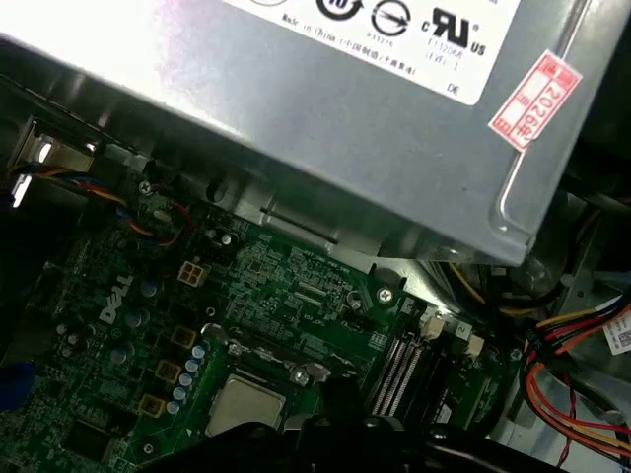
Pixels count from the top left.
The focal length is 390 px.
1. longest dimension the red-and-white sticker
approx. 1.5 centimeters
